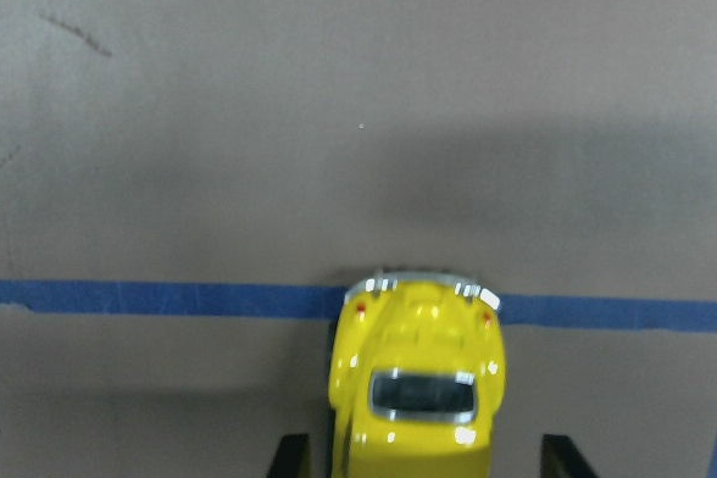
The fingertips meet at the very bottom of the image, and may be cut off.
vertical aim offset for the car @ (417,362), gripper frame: Up by 1.4 inches
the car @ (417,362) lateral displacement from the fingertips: Left by 0.1 inches
